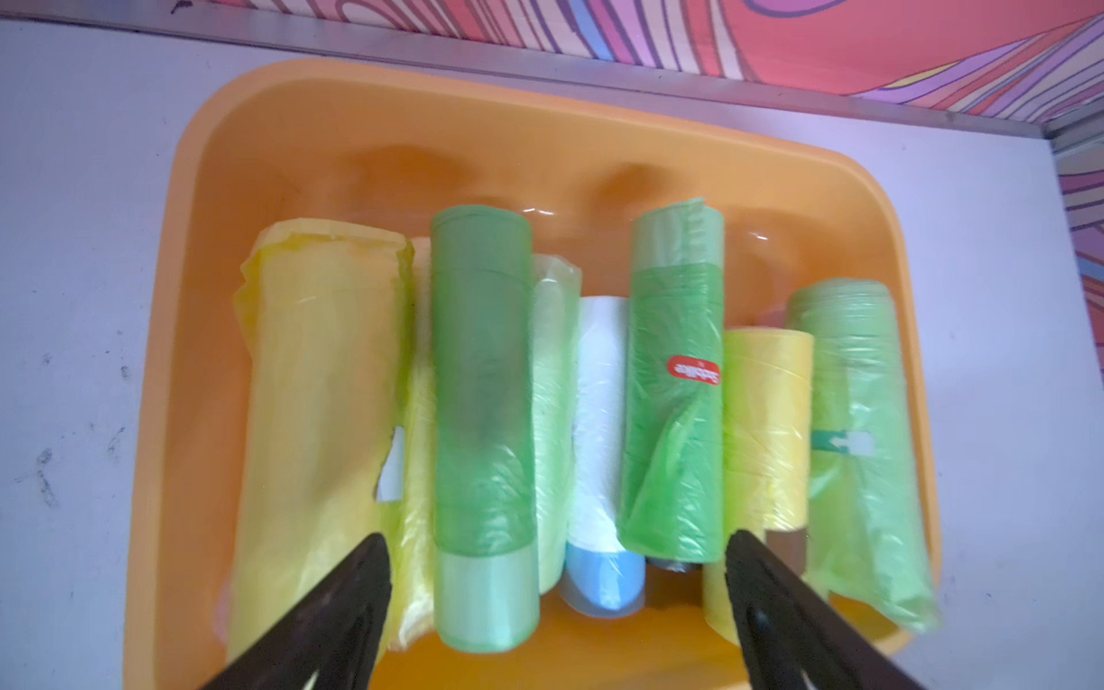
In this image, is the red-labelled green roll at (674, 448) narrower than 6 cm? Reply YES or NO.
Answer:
YES.
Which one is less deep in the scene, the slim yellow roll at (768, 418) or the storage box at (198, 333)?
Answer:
The storage box.
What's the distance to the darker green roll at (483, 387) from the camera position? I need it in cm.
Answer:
Approx. 14.2 cm.
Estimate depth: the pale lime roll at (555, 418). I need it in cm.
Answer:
Approx. 18.1 cm.
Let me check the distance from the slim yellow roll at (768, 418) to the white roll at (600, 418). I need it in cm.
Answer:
Approx. 7.5 cm.
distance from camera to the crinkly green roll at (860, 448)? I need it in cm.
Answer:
Approx. 18.1 cm.
